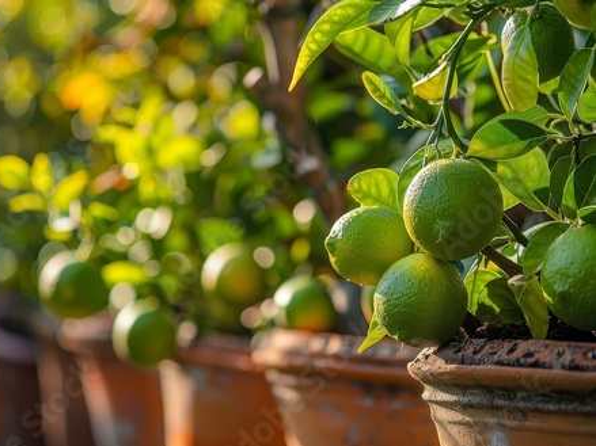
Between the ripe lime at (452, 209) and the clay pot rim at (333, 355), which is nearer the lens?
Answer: ripe lime
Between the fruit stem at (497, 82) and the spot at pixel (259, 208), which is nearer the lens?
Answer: fruit stem at (497, 82)
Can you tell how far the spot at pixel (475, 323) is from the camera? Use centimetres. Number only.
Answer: 88.6
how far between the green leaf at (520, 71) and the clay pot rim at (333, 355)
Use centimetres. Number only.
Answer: 35.8
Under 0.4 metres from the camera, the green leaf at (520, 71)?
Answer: no
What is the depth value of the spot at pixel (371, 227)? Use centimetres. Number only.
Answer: 84.9
